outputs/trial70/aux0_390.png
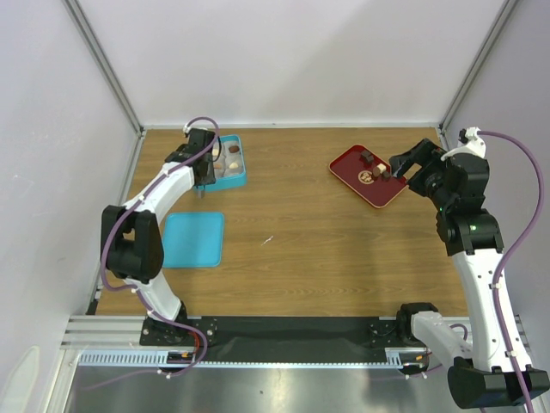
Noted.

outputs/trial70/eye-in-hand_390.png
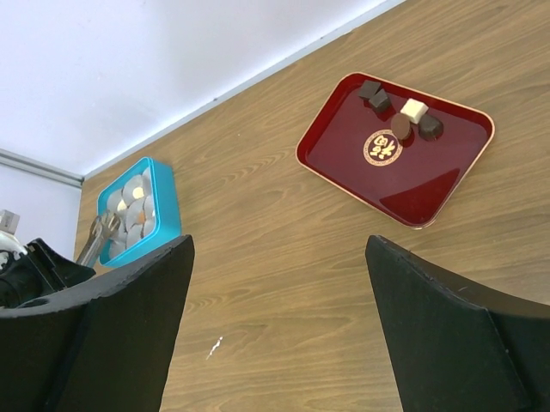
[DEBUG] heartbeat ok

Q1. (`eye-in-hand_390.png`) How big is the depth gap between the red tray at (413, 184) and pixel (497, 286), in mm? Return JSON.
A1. {"estimate_mm": 77}

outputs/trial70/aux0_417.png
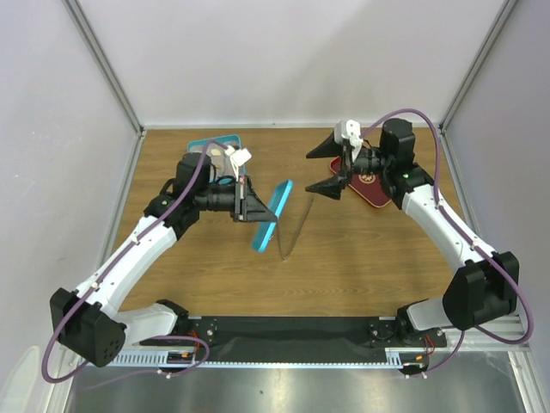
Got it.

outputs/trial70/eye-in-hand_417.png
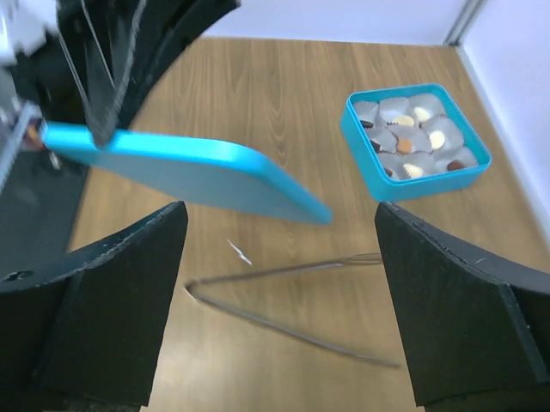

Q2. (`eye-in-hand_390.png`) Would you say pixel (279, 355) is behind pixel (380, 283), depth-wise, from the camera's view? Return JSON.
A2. {"estimate": true}

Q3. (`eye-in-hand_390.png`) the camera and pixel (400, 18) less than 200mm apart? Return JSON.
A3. {"estimate": false}

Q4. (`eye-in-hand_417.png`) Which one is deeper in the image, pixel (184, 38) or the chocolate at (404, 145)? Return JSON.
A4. {"estimate": "chocolate at (404, 145)"}

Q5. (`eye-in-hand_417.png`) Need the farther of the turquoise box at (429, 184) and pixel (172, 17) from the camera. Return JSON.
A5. {"estimate": "turquoise box at (429, 184)"}

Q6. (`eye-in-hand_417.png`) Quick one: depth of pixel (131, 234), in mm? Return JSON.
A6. {"estimate_mm": 93}

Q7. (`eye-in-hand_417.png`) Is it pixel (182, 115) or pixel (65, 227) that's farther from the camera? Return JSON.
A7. {"estimate": "pixel (182, 115)"}

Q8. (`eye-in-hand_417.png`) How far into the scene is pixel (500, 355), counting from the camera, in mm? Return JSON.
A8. {"estimate_mm": 67}

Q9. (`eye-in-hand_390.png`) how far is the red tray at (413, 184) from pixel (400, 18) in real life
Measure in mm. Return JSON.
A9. {"estimate_mm": 257}

